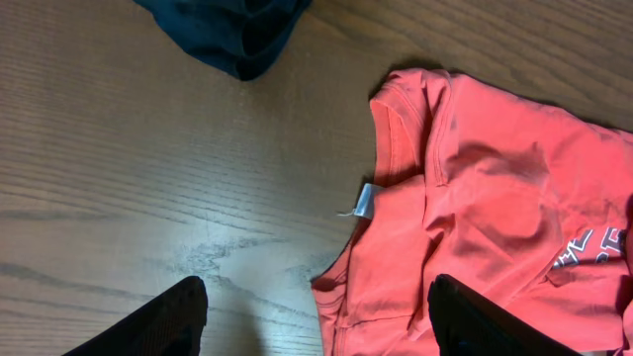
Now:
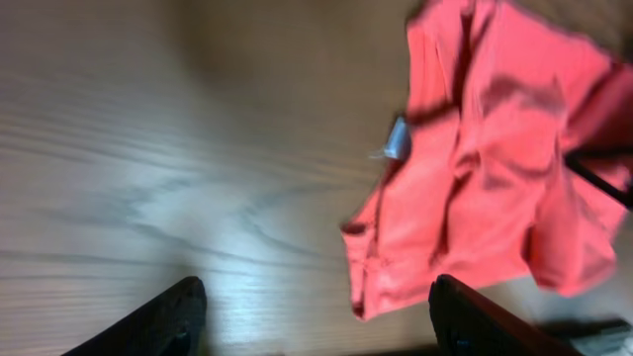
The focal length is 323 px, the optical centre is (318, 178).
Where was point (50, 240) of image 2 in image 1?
[151, 284]
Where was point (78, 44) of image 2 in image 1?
[193, 137]
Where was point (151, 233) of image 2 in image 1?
[226, 284]
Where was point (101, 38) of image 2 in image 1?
[208, 133]
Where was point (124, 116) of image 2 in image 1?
[217, 189]
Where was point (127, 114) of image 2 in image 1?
[219, 187]
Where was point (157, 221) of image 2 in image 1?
[232, 273]
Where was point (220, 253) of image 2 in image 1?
[279, 305]
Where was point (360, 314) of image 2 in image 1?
out of view
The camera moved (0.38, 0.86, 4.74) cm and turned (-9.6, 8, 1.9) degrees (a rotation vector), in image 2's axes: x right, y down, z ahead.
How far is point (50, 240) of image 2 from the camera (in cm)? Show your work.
In image 1: (151, 284)
Lens distortion: small
With the camera's turn undone = (151, 284) rotated by (9.6, -8, -1.9) degrees = (101, 239)
Parallax in x = 101 - 50 = 51 px
Pixels from centre = 101 - 318 = -217 px
Depth = (focal length * move right - pixels from centre * move ahead) / parallax = (323 * 0.38 - (-217) * 4.74) / 51 = (122.74 - (-1028.58)) / 51 = 1151.32 / 51 = 22.6 cm
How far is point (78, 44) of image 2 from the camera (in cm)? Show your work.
In image 1: (193, 137)
Lens distortion: small
With the camera's turn undone = (193, 137) rotated by (9.6, -8, -1.9) degrees = (129, 81)
Parallax in x = 129 - 78 = 51 px
Pixels from centre = 129 - 318 = -189 px
Depth = (focal length * move right - pixels from centre * move ahead) / parallax = (323 * 0.38 - (-189) * 4.74) / 51 = (122.74 - (-895.86)) / 51 = 1018.6 / 51 = 20.0 cm
